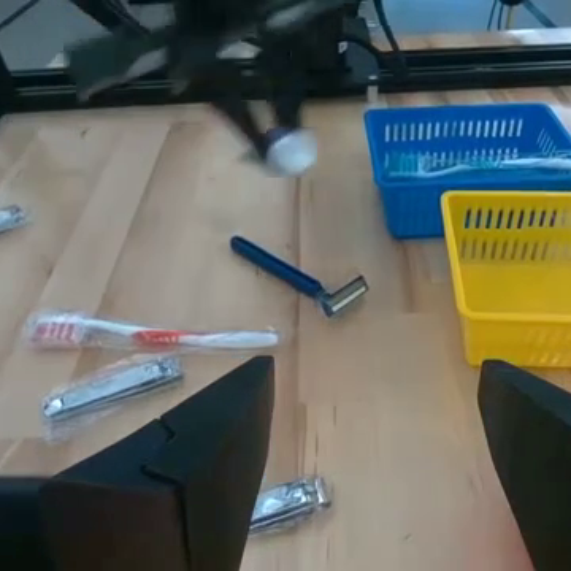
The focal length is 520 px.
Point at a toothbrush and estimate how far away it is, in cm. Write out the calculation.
Position in the image: (59, 330)
Opposite edges: (27, 329), (276, 333)
Apparent size = sqrt((276 - 27)^2 + (333 - 329)^2) = 249 px
True size ≈ 16.6 cm
Depth = focal length * true size / apparent size = 520 * 16.6 / 249 = 34.7 cm
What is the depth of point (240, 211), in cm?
42.6
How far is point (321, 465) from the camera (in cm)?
26.7
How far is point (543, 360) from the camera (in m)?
0.29
